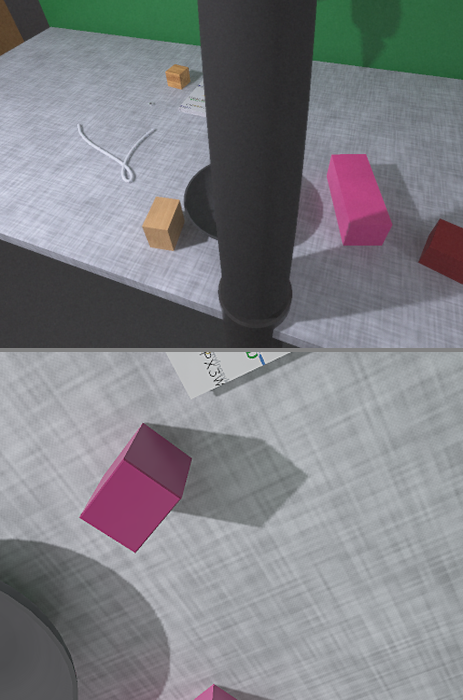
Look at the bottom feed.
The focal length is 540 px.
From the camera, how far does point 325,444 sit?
0.281m

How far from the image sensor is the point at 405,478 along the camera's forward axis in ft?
0.948

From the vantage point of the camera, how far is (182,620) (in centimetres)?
34.2

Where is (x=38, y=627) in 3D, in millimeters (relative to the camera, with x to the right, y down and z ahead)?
(-117, 62, 337)

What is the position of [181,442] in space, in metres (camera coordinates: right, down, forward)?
(-0.026, -0.043, 0.284)

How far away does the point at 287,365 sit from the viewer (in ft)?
0.861

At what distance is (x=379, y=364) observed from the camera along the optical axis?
260mm

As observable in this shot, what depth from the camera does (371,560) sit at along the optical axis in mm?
316

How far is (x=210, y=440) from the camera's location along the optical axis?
0.929ft

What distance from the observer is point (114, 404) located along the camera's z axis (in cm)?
27.6

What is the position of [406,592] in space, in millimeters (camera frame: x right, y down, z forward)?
(108, 41, 326)

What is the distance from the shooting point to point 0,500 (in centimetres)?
30.5
